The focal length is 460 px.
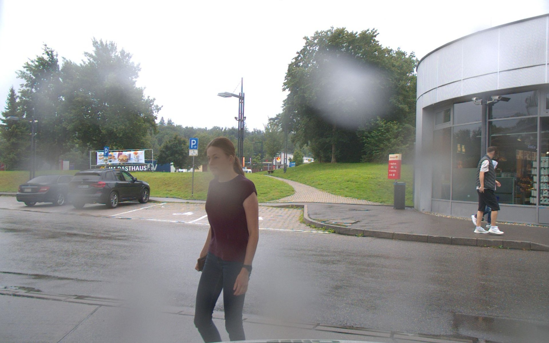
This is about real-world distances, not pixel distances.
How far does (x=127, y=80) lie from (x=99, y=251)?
5085 cm

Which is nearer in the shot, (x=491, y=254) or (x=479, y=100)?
(x=491, y=254)

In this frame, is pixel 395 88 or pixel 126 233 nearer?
pixel 126 233

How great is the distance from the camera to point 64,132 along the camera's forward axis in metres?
53.3

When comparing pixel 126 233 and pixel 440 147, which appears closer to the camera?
pixel 126 233

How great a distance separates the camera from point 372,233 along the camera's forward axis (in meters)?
11.1

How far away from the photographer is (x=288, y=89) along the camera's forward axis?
45614 mm

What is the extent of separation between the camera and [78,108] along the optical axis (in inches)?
2072

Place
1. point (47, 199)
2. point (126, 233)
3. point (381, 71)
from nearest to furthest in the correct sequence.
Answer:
point (126, 233), point (47, 199), point (381, 71)

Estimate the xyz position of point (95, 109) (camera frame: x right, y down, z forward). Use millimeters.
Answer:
(-20410, -6301, 51464)

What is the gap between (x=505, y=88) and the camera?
13208 millimetres

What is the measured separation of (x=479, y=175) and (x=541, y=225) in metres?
3.50

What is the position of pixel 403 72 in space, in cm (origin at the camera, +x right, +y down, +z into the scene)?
(1173, -867, 4361)

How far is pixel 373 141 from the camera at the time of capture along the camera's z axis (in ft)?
134

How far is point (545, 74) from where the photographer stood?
12.4 m

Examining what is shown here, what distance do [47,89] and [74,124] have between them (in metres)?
6.64

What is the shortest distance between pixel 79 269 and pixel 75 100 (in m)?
50.8

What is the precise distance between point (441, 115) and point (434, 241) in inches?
310

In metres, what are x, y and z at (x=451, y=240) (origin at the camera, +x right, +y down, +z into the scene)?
(3.79, 1.50, 10.12)

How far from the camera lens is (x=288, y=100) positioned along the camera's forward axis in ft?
146

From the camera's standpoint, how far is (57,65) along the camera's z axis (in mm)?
53355

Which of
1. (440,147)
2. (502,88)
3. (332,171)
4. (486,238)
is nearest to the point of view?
(486,238)

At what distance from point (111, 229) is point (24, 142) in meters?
45.4
